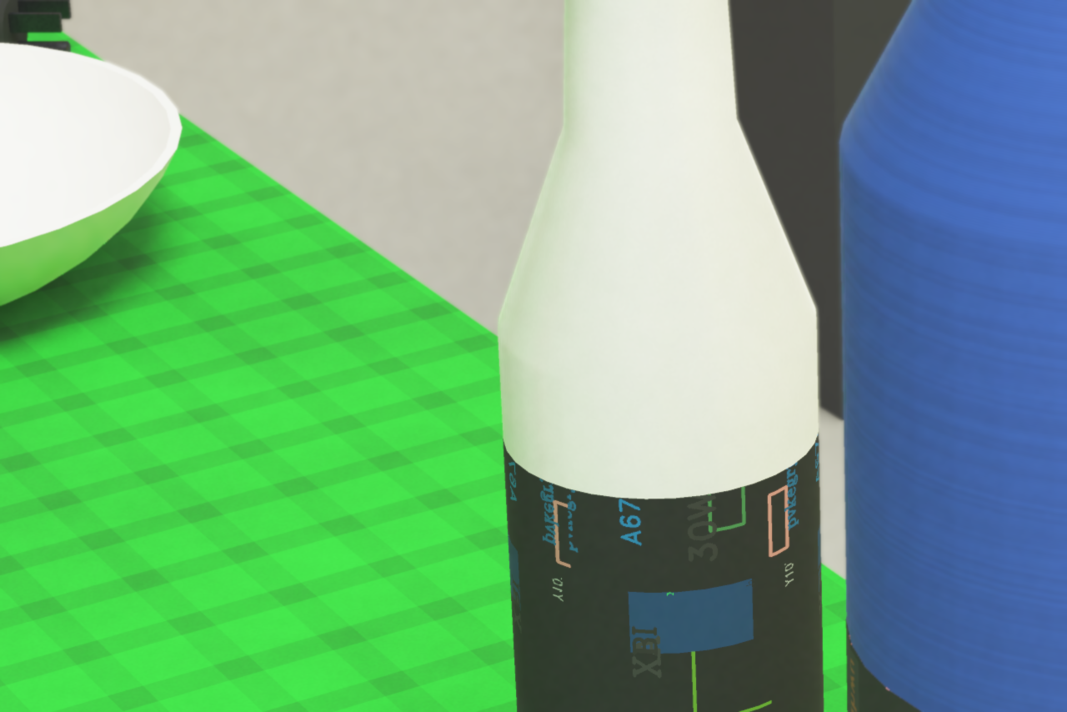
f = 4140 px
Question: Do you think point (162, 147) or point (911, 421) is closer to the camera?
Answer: Point (911, 421).

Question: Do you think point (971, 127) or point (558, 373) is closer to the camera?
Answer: Point (971, 127).

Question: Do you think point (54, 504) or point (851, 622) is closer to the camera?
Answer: Point (851, 622).

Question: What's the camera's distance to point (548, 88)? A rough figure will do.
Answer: 3.86 m.

